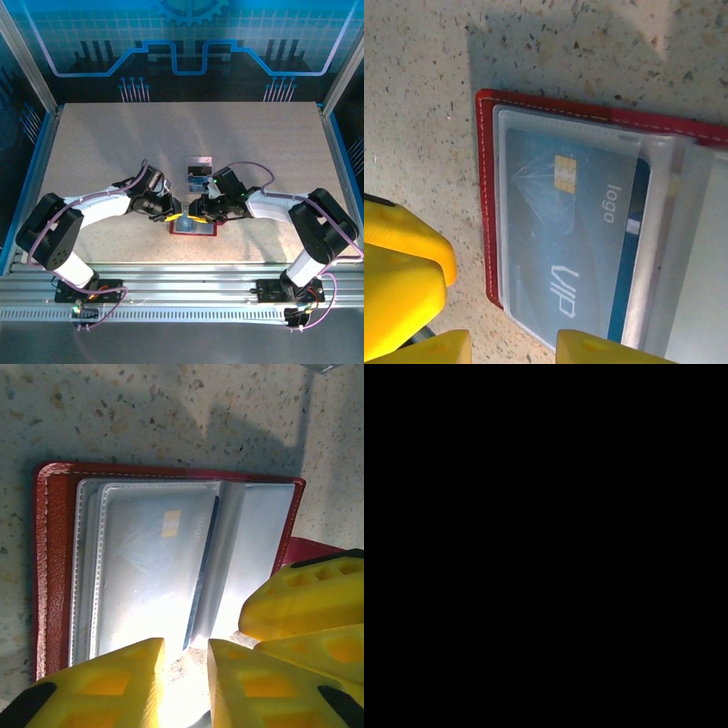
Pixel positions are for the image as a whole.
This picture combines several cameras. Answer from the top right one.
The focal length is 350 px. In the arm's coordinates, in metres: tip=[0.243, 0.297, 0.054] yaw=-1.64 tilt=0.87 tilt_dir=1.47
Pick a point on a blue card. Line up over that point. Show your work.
Blue card: at (579, 231)
Going straight down, the gripper lands at: (595, 293)
Gap right in the image ~ -0.008 m
Gap up in the image ~ 0.019 m
Image right, in the arm's axes = (cos(yaw), sin(yaw)) = (cos(-1.64), sin(-1.64)) = (-0.069, -0.998)
Image up, in the arm's axes = (-sin(yaw), cos(yaw)) = (0.998, -0.069)
Move = gap right * image right + gap up * image up = -0.008 * (-0.069, -0.998) + 0.019 * (0.998, -0.069) = (0.020, 0.007) m
Target = tip + move = (0.243, 0.297) + (0.020, 0.007) = (0.263, 0.304) m
Distance to move = sqrt(0.020**2 + 0.007**2) = 0.021 m
Lined up already (within 0.02 m)? 0.021 >= 0.02, so no
